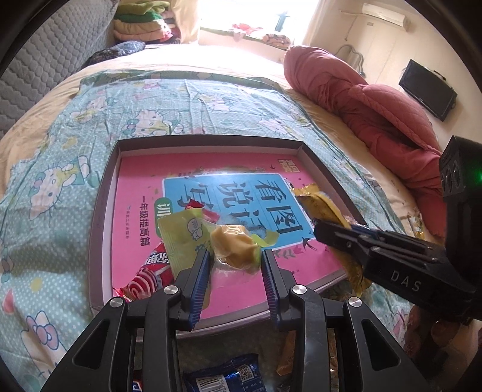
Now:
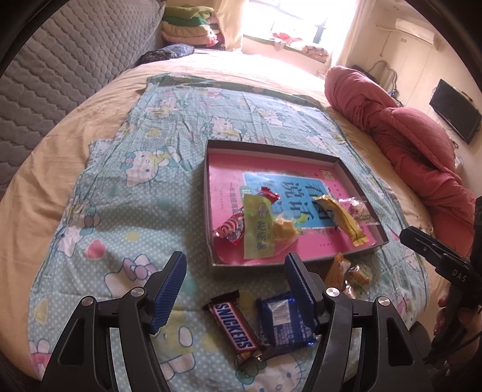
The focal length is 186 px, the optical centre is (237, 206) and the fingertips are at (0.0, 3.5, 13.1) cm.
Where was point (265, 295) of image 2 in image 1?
[195, 365]
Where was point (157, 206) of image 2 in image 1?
[55, 242]
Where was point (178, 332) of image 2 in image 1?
out of view
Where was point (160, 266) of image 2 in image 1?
[58, 328]
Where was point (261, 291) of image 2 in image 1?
[187, 360]
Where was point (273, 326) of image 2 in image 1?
out of view
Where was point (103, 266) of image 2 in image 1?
[17, 322]
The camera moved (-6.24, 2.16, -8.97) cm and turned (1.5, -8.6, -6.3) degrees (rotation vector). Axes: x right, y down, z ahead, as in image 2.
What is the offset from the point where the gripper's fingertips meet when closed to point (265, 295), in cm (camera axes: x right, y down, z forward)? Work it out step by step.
Match in image 1: (195, 365)
Lens distortion: too large to triangulate
Depth by eye ≈ 19.3 cm
Right of the camera ≈ 3.2 cm
Down from the camera ≈ 10.0 cm
Offset = (right, down, depth) − fingertips = (3.2, 10.0, 19.3) − (0.0, 3.5, 13.1) = (3.2, 6.5, 6.2) cm
Between the fingers? no
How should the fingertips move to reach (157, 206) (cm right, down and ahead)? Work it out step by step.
Match in image 1: (55, 242)
Lens distortion: too large to triangulate
Depth by eye ≈ 23.4 cm
Right of the camera ≈ -10.7 cm
Down from the camera ≈ -0.1 cm
Offset = (right, down, depth) − fingertips = (-10.7, -0.1, 23.4) − (0.0, 3.5, 13.1) = (-10.7, -3.6, 10.3) cm
Between the fingers? no
